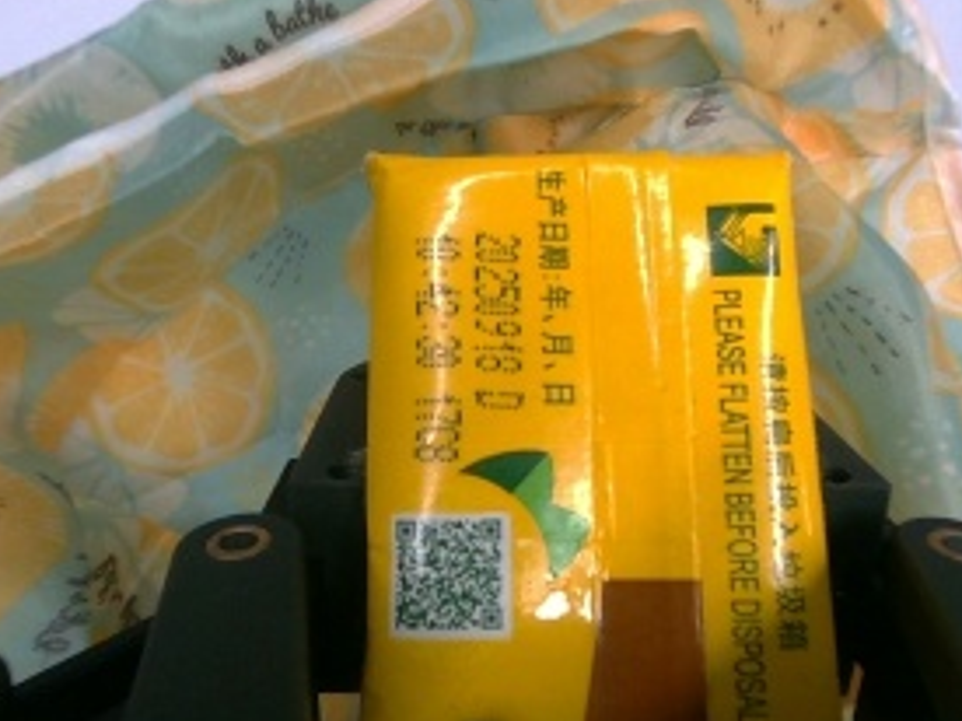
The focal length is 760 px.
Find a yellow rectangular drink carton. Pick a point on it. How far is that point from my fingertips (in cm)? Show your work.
Where the fingertips would meet: at (551, 418), depth: about 11.4 cm
Yellow rectangular drink carton: at (603, 474), depth: about 7.0 cm
Ahead = object depth - fingertip depth = 7.0 - 11.4 = -4.4 cm
Right of the fingertips: about 0.1 cm
Down from the fingertips: about 0.2 cm
Total distance = sqrt(ahead^2 + right^2 + down^2) = sqrt((-4.4)^2 + 0.1^2 + 0.2^2) = 4.4 cm
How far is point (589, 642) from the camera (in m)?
0.066
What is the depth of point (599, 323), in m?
0.074
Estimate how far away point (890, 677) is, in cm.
6.9
